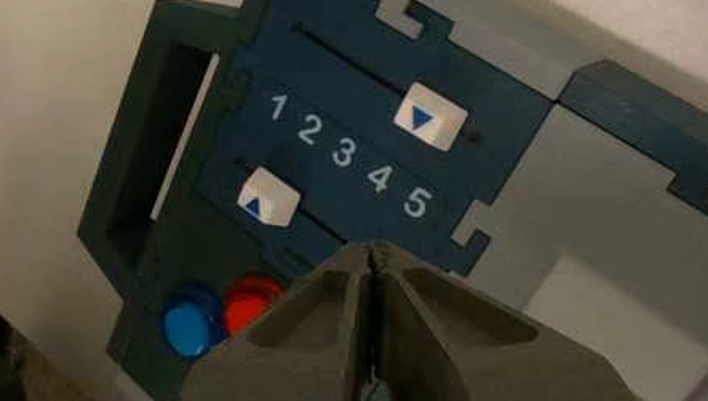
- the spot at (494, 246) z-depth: 21.2cm
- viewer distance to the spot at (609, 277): 19.9cm
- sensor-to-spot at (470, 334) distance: 9.4cm
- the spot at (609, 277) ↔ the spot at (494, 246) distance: 3.4cm
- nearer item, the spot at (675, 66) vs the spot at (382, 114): the spot at (382, 114)
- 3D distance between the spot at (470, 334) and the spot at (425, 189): 12.6cm
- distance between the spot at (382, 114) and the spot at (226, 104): 6.3cm
